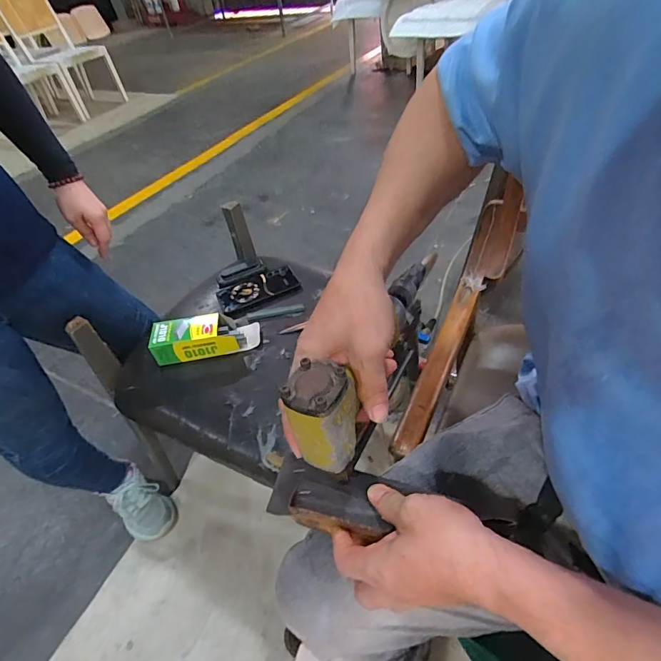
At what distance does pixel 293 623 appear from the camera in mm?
430

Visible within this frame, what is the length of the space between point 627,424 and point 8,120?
828mm

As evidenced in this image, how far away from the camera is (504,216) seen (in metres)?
0.71

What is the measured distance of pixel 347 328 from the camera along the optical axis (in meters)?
0.34

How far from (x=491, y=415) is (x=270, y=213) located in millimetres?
1761

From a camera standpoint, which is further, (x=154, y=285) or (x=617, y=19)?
(x=154, y=285)

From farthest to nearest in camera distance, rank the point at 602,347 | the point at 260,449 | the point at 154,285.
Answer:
1. the point at 154,285
2. the point at 260,449
3. the point at 602,347

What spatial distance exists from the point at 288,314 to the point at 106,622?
0.76 metres

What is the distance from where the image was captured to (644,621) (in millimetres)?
249

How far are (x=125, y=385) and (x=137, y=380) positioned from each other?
0.02 metres

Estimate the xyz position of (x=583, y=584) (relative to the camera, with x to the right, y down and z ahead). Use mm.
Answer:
(164, 164, 273)

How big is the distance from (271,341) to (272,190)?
66.36 inches

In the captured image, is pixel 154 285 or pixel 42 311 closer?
pixel 42 311

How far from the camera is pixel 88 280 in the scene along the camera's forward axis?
0.72 meters

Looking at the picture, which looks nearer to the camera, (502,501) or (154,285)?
(502,501)

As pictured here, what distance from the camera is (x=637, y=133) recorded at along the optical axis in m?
0.20

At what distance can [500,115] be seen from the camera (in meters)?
0.32

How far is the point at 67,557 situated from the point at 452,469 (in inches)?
40.40

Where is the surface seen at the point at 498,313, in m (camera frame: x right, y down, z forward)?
(0.568, -0.059, 1.426)

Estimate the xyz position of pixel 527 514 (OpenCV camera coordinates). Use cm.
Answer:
(19.3, 17.9, 41.2)

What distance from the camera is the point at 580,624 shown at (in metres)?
0.25

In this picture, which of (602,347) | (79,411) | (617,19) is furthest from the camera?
(79,411)

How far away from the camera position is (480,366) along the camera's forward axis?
741mm
